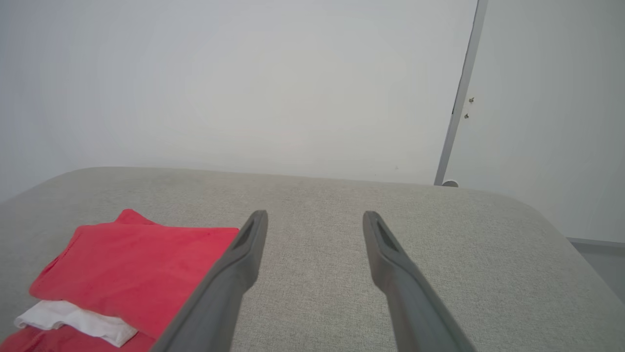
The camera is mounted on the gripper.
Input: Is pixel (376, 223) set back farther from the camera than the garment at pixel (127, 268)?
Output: No.
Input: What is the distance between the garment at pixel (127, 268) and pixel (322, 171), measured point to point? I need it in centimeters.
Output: Approximately 49.3 cm.
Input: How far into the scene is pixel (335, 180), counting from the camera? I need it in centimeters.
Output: Approximately 48.1 cm.
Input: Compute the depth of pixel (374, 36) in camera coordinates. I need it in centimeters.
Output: Approximately 50.2 cm.
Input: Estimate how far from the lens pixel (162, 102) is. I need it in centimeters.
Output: Approximately 66.9 cm.
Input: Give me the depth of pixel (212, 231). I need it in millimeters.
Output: Approximately 296 mm.
